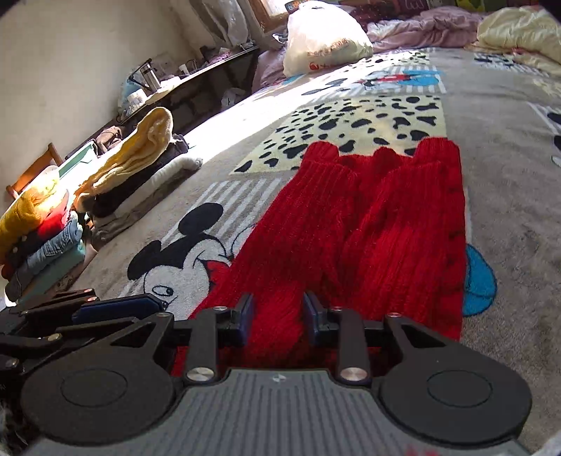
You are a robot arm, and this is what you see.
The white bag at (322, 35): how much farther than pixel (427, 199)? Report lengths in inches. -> 24.9 inches
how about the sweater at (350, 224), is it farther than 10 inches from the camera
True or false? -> false
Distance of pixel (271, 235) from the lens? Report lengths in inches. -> 7.2 inches
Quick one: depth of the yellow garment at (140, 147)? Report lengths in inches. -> 16.3 inches
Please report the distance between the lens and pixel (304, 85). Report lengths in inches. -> 28.3 inches
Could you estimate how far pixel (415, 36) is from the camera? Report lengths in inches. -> 28.7 inches
